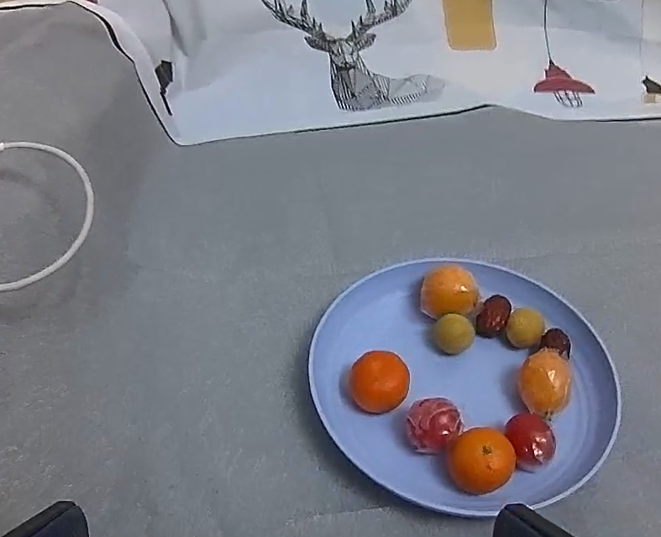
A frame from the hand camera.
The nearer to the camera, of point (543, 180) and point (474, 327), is point (474, 327).
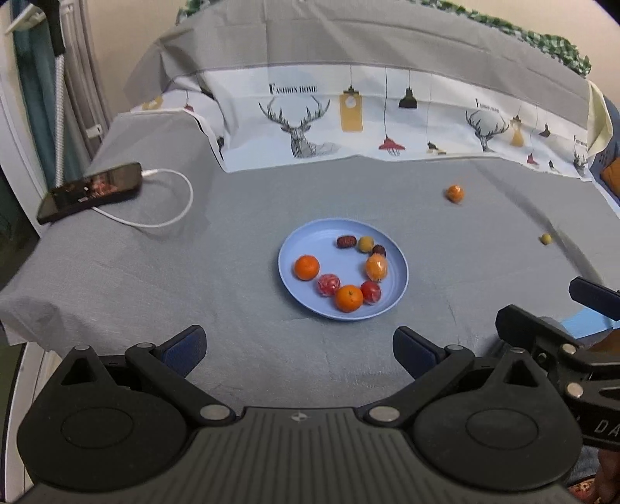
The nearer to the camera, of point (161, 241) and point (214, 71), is point (161, 241).
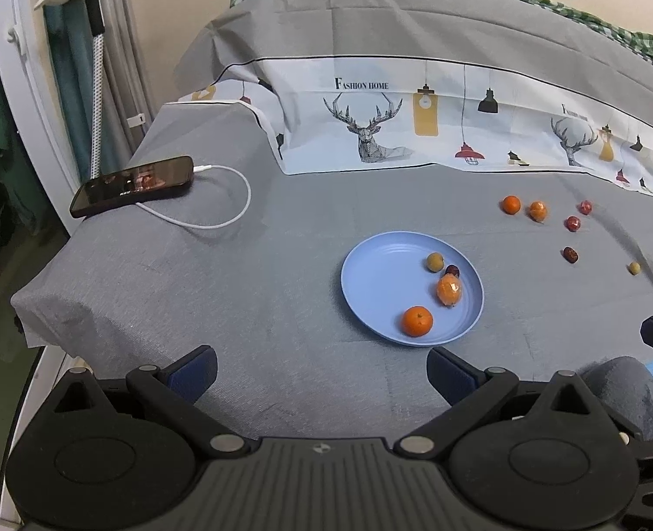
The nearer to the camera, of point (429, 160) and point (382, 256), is point (382, 256).
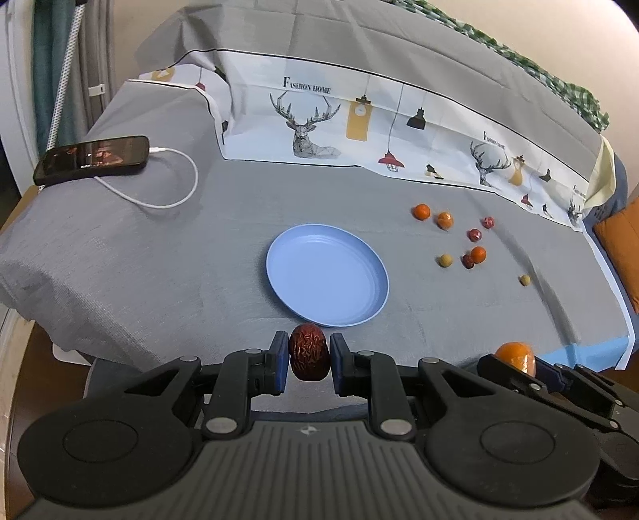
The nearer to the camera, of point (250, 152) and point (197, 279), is point (197, 279).
